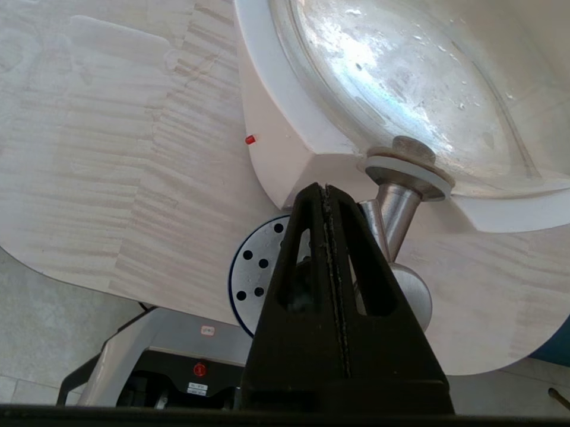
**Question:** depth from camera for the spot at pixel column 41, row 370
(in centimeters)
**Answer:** around 105.7 cm

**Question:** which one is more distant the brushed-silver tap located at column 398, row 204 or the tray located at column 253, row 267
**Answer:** the tray

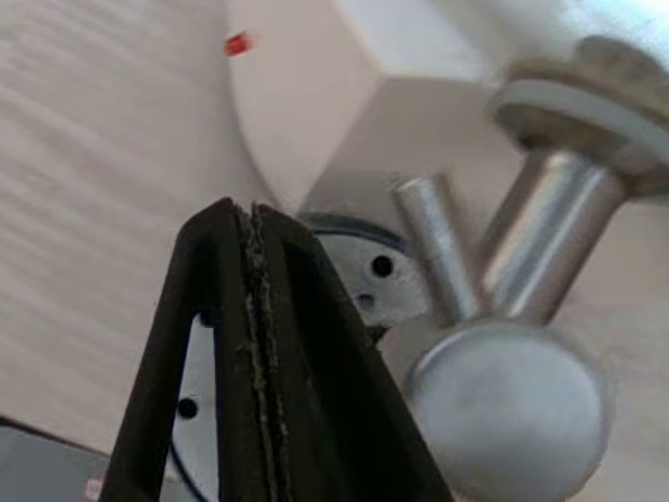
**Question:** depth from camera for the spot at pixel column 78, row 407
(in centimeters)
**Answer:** around 37.0 cm

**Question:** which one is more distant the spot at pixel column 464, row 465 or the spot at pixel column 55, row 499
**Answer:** the spot at pixel column 55, row 499

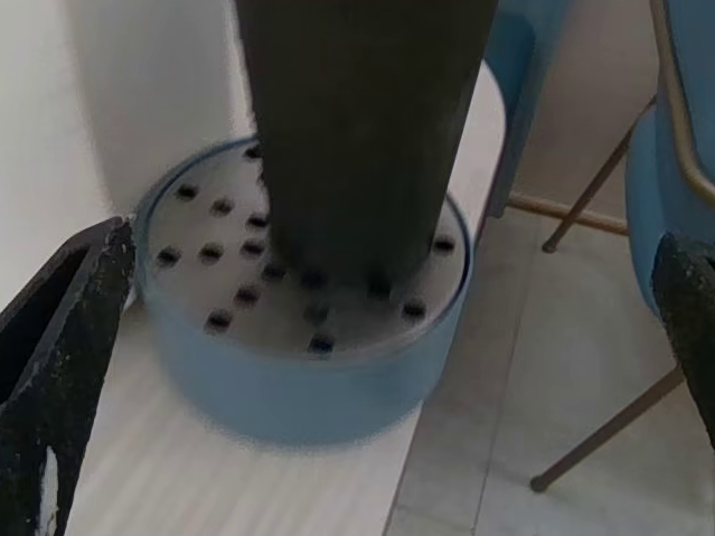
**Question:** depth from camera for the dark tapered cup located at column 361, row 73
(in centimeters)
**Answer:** around 18.9 cm

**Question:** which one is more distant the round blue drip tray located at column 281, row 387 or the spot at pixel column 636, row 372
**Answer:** the spot at pixel column 636, row 372

